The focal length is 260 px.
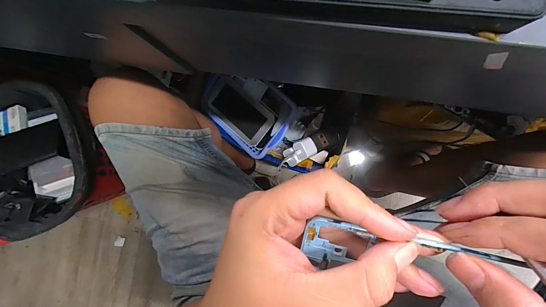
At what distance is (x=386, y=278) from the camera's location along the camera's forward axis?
0.400ft

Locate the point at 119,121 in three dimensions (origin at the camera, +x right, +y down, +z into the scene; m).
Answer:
(-0.207, -0.043, 0.348)

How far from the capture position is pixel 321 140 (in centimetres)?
59.5

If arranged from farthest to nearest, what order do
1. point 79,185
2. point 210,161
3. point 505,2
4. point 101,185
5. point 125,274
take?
point 125,274 → point 101,185 → point 79,185 → point 210,161 → point 505,2

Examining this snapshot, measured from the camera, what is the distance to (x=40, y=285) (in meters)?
0.95

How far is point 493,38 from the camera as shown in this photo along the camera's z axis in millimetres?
118

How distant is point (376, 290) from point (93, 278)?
1.12 m

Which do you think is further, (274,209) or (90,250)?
(90,250)

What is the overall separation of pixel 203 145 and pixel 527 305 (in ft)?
1.21

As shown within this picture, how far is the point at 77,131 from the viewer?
0.55m

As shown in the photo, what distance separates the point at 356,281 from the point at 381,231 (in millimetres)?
28

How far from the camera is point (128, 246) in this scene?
91.1 cm

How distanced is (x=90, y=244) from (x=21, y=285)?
0.34m

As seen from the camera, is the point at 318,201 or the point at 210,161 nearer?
the point at 318,201

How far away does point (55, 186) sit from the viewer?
1.958 feet

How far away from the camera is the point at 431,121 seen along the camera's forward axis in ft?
1.82

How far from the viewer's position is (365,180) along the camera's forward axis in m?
0.83

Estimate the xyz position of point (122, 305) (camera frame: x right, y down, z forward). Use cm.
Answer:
(-53.2, 53.7, 91.1)

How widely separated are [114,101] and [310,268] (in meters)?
0.34

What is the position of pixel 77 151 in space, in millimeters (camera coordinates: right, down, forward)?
(-412, -4, 545)

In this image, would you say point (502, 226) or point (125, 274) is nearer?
point (502, 226)

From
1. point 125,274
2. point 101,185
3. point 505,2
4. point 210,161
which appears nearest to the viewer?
point 505,2

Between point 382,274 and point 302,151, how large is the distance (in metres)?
0.46
